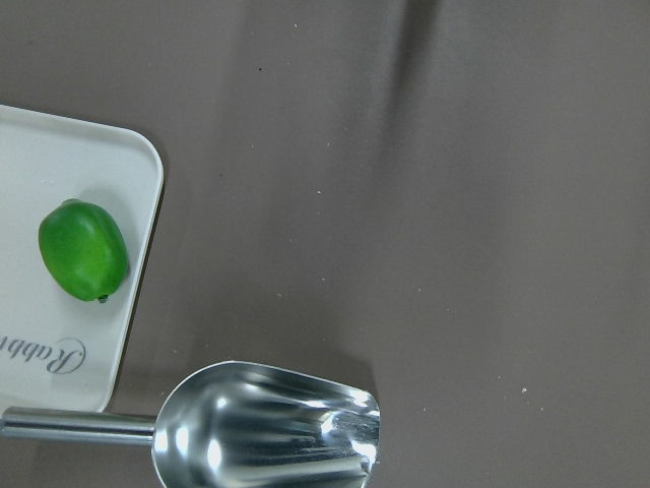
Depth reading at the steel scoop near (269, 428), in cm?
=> 31.8 cm
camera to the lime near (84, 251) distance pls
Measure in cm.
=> 30.2 cm
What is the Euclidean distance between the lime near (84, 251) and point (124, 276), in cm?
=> 4.3 cm
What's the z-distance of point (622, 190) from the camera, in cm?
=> 33.5 cm
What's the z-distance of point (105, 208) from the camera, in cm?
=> 35.0 cm
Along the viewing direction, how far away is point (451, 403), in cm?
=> 32.8 cm
